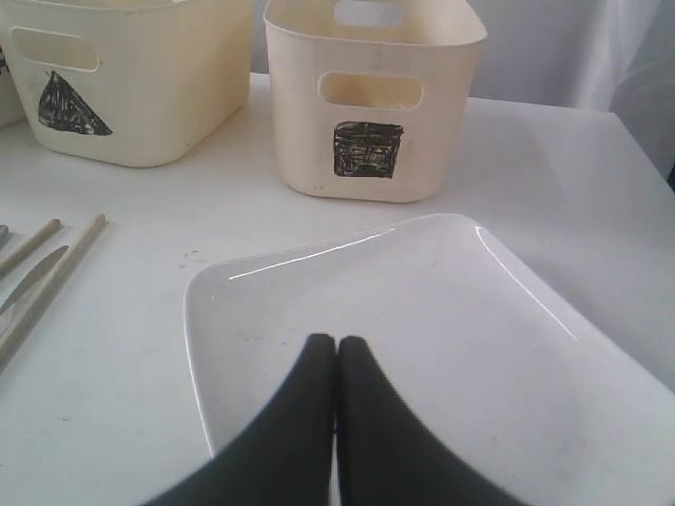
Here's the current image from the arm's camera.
L/R offset from the gripper to the white plate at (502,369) (centimeters; count left as positive):
-10.4
the wooden chopstick at (32,311) from gripper fingertips (centimeters):
29.5
the white plate distance from lens (centimeters):
32.1
